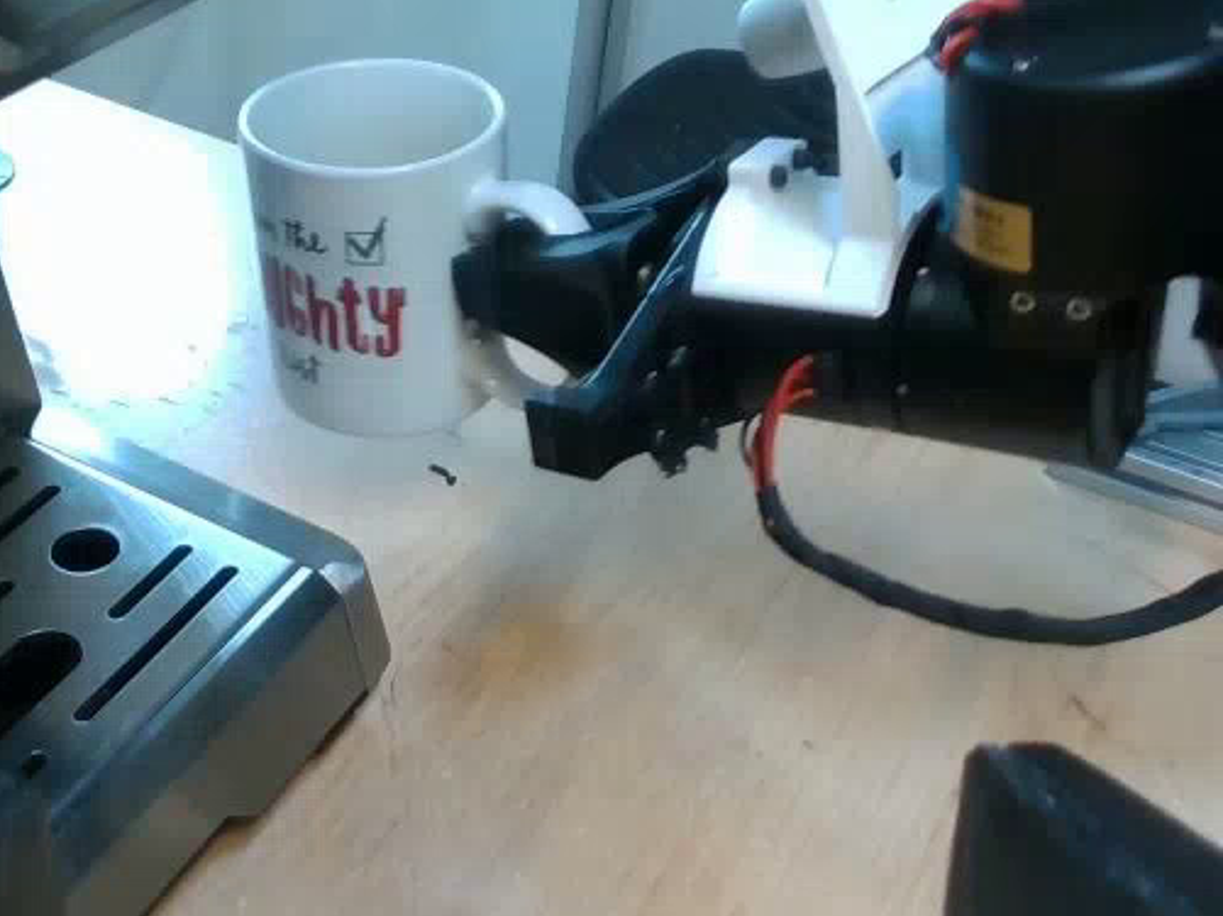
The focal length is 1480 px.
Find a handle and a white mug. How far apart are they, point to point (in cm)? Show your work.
Handle: at (543, 206), depth ≈ 42.6 cm
White mug: at (374, 299), depth ≈ 43.8 cm
Difference across the image ≈ 5.5 cm
Depth difference = 43.8 − 42.6 = 1.2 cm
Total distance = √(difference across the image² + depth difference²) = √(5.5² + 1.2²) = 5.6 cm
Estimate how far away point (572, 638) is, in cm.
48.4
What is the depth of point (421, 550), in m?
0.512
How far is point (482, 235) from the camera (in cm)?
43.5
